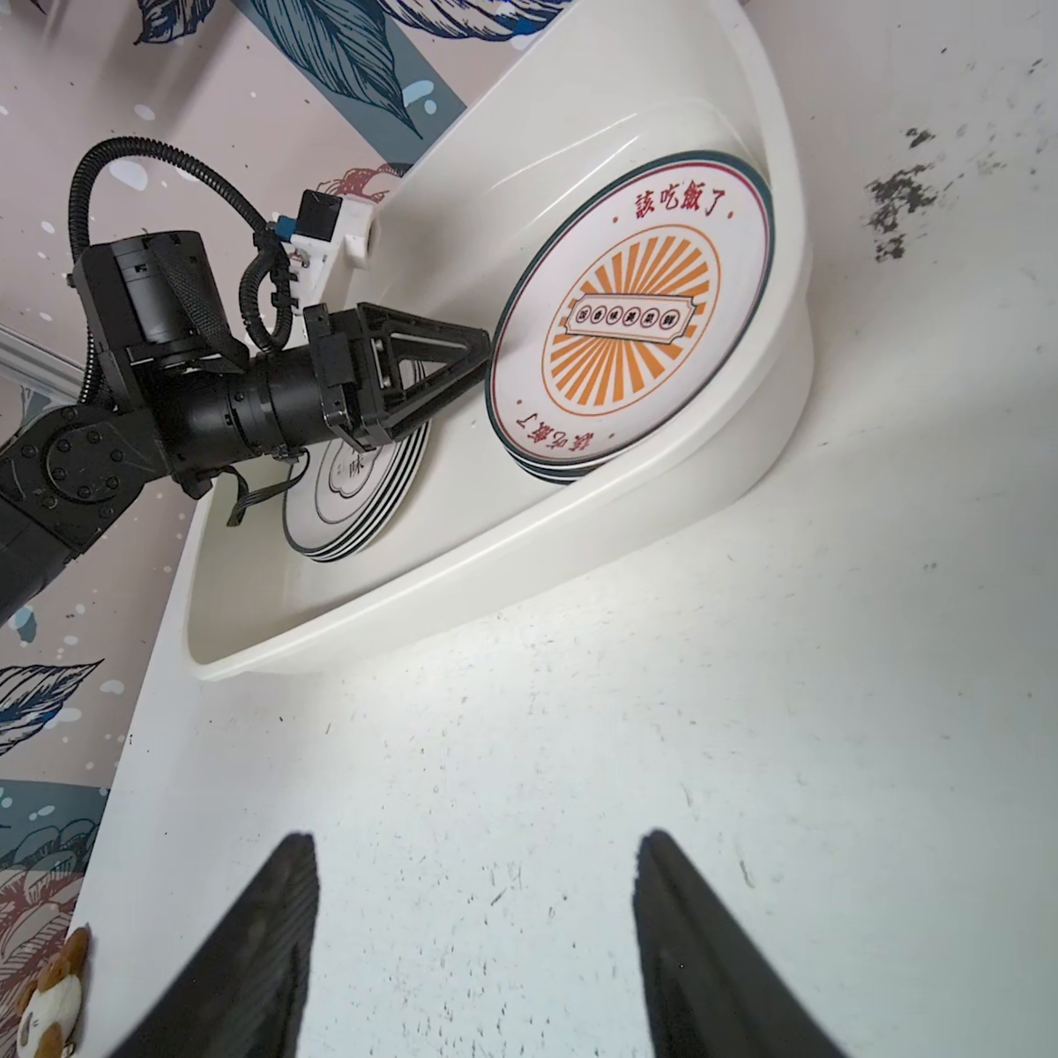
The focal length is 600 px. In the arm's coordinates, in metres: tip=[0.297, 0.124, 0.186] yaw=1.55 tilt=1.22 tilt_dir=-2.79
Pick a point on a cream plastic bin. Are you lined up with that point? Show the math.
Cream plastic bin: pixel (639, 82)
Spot straight below the gripper: (830, 904)
Gap right in the picture: about 0.037 m (measured in the arm's xy plane; from this camera angle, the point appears left of the landing spot)
Gap up in the picture: about 0.410 m
Picture right, in the arm's axes = (cos(yaw), sin(yaw)) = (cos(1.55), sin(1.55)) = (0.021, 1.000)
Picture up, in the arm's axes = (-sin(yaw), cos(yaw)) = (-1.000, 0.021)
Move = gap right * picture right + gap up * picture up = 0.037 * (0.021, 1.000) + 0.410 * (-1.000, 0.021) = (-0.409, 0.046) m
Target = tip + move = (0.297, 0.124) + (-0.409, 0.046) = (-0.112, 0.170) m
Length of the move = sqrt((-0.409)^2 + 0.046^2) = 0.412 m
Lined up (within 0.02 m)? 0.412 >= 0.02, so no
